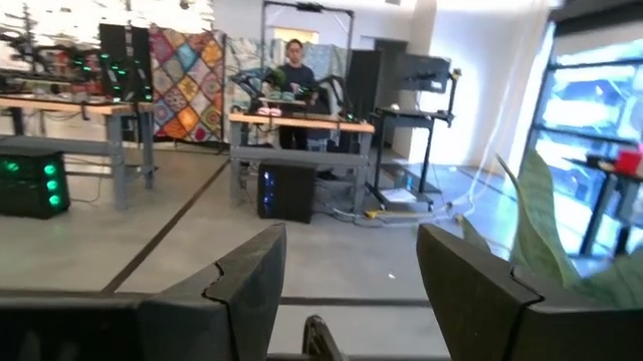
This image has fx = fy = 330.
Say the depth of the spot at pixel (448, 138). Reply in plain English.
I'd estimate 4.85 metres.
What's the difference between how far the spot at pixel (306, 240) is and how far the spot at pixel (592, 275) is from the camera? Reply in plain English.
It's 2.44 metres farther away.
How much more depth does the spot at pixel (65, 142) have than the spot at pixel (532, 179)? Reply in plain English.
Around 2.50 metres, I think.
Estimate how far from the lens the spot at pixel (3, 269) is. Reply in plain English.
That's 1.92 metres.
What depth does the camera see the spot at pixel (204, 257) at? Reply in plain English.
Approximately 2.26 metres.
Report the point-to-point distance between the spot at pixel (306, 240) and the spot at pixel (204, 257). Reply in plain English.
Around 0.79 metres, point to point.
